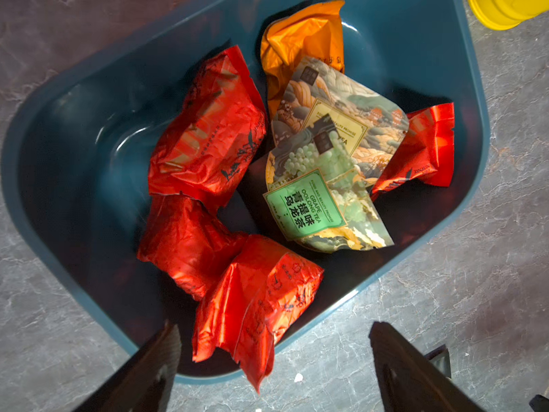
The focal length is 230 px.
Query: After a 8 cm push forward along its pointing axis, is the end effector still shy of the yellow pencil cup at (x=499, y=14)? (yes/no)
Result: yes
Query: After a 6 cm push forward along its pointing axis, is the end effector still shy of the red foil tea bag at (x=263, y=294)? (yes/no)
Result: no
Query: What up/down adjustment of the end effector, in its own frame, centers it on the yellow pencil cup at (x=499, y=14)? No need to be exact.
Result: Looks like 13 cm up.
